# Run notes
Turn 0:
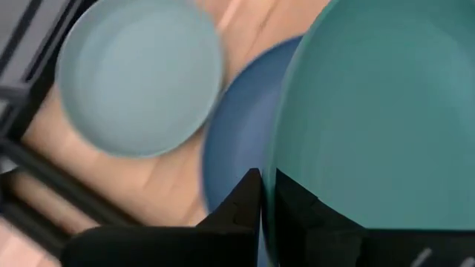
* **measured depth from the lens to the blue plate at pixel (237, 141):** 25.1 cm
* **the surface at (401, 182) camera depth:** 13.6 cm
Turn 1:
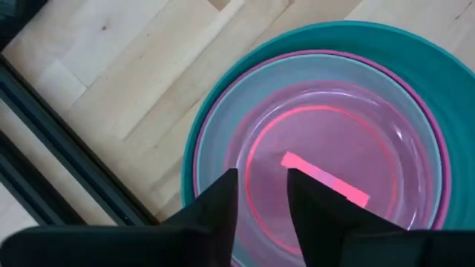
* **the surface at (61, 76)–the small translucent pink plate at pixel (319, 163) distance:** 28.1 cm
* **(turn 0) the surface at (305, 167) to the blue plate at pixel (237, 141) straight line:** 13.7 cm
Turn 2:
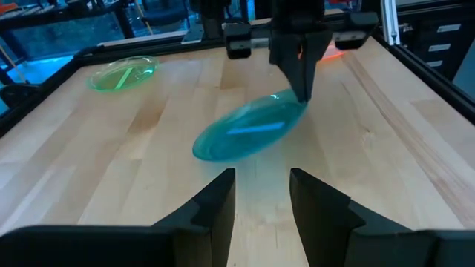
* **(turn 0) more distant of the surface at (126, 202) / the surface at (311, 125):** the surface at (126, 202)
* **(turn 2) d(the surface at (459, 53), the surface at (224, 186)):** 77.1 cm
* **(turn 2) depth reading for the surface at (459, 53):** 58.4 cm
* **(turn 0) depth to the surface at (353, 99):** 12.8 cm
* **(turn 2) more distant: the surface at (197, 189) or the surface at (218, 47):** the surface at (218, 47)
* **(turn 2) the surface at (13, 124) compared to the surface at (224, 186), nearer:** the surface at (224, 186)
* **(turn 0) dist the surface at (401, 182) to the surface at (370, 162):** 2.4 cm
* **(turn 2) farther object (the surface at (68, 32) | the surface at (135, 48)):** the surface at (68, 32)
